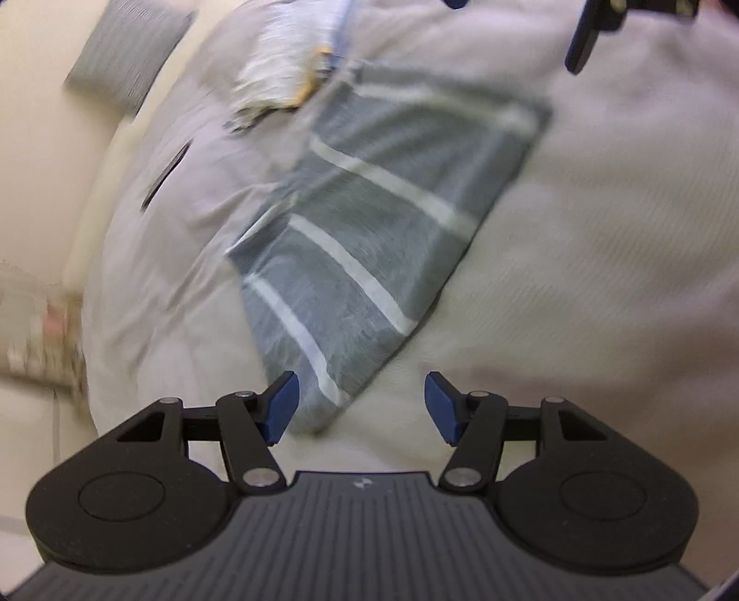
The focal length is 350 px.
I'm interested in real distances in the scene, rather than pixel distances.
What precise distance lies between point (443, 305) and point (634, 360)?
10.0 cm

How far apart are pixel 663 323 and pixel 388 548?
0.12m

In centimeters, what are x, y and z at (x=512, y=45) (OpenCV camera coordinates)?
(10.0, -17.5, 17.7)

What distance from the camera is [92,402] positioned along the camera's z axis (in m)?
0.70

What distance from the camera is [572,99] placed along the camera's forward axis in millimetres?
139

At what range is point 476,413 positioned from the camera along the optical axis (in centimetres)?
8.8

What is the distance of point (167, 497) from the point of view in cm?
4.9

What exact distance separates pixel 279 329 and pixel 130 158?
3.650 ft

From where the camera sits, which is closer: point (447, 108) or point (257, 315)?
point (447, 108)

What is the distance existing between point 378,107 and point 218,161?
0.32m

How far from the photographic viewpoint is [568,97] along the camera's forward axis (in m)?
0.14

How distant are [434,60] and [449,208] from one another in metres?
0.14

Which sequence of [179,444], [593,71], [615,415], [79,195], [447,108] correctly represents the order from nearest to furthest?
[179,444] < [615,415] < [593,71] < [447,108] < [79,195]

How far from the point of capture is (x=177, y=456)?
0.198 feet

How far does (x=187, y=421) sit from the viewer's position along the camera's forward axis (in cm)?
8.2

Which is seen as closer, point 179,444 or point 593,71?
point 179,444

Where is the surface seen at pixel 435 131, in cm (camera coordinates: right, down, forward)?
(4.4, -11.1, 20.8)

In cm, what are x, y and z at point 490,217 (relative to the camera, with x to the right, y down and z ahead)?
(6.2, -4.2, 16.7)

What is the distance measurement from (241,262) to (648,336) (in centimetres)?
35.4

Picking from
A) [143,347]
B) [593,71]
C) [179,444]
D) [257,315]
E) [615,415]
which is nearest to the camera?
[179,444]

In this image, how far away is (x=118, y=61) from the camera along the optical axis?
71.4 cm

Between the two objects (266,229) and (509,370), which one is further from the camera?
(266,229)

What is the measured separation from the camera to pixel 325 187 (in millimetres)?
283
